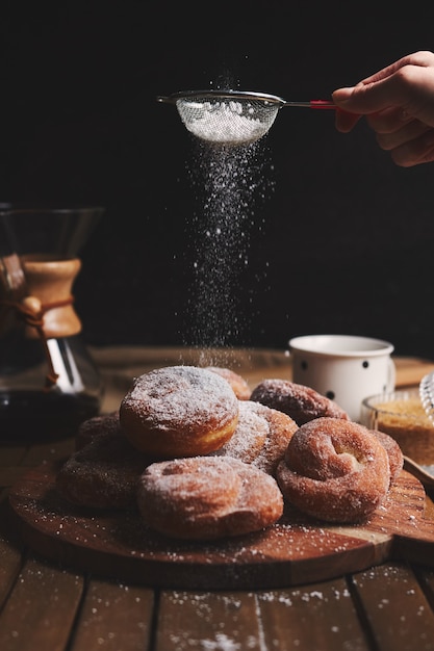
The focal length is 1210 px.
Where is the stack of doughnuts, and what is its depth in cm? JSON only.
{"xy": [228, 456], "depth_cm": 78.6}
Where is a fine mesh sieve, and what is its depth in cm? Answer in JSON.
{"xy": [230, 113], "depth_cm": 89.1}
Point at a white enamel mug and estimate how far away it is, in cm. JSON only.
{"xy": [343, 367], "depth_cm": 99.6}
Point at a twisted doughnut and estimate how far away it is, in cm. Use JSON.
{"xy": [334, 470], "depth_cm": 75.9}
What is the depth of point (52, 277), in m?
1.01
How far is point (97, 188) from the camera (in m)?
1.35
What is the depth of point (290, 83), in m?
1.26
